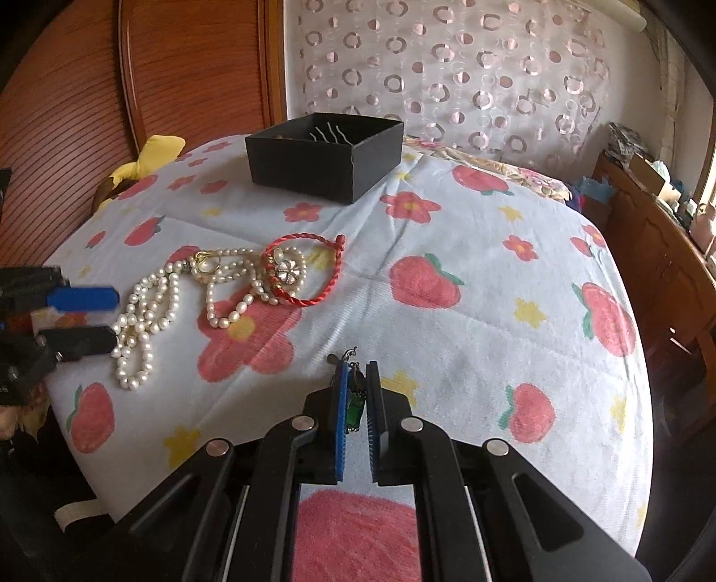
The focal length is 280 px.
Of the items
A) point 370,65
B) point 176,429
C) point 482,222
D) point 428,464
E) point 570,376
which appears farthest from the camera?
point 370,65

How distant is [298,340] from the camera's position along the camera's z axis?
14.7cm

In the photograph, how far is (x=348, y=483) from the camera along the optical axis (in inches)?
3.90

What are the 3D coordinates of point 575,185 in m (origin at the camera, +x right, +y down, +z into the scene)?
(1.383, -0.740, 1.210)

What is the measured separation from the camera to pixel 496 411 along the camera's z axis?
120mm

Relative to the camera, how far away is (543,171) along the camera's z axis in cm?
153.0

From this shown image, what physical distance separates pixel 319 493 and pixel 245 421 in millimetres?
48

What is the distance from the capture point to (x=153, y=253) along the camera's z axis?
197 millimetres

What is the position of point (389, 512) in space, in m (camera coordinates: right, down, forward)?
(0.014, 0.088, 0.090)

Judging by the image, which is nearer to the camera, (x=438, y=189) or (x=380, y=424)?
(x=380, y=424)

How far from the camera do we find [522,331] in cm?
15.2

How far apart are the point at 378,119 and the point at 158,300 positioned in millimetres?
295

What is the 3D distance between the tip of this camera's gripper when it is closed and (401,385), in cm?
2.2

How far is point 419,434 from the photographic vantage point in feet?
0.244

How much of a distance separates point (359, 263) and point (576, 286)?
18.8 cm

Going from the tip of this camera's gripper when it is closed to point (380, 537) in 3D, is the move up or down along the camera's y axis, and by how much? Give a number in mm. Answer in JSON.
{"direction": "down", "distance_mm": 60}

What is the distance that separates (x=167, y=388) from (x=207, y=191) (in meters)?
0.241

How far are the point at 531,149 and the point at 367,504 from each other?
2.206 m

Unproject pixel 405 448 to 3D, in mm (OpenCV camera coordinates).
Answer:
(15, 44, 74)

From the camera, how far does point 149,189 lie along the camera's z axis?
29.9cm

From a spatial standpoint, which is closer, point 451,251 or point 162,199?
point 451,251

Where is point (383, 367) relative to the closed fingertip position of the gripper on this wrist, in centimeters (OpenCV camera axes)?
(1.3, -0.3, 0.8)

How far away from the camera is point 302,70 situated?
160.0cm

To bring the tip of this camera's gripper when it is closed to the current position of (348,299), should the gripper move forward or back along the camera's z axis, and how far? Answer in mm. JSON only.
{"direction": "forward", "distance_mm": 37}

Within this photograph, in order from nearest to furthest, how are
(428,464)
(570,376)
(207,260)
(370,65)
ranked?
(428,464)
(570,376)
(207,260)
(370,65)

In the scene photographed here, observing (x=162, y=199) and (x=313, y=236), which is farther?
(x=162, y=199)

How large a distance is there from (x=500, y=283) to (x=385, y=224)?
102 millimetres
